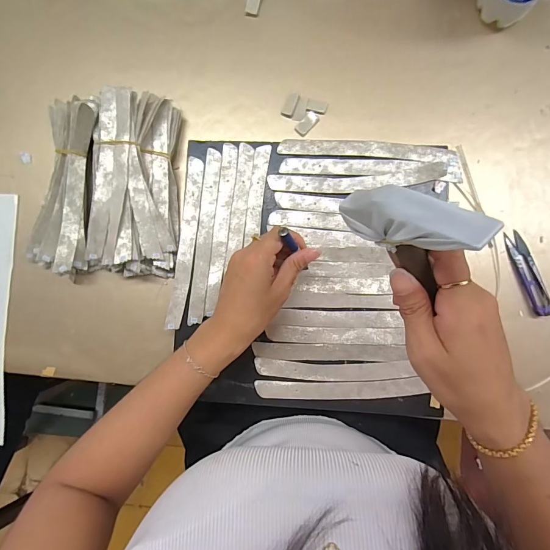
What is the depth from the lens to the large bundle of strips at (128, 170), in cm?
40.9
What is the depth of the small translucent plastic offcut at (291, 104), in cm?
41.9
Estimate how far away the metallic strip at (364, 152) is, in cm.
39.4
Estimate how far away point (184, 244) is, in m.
0.398
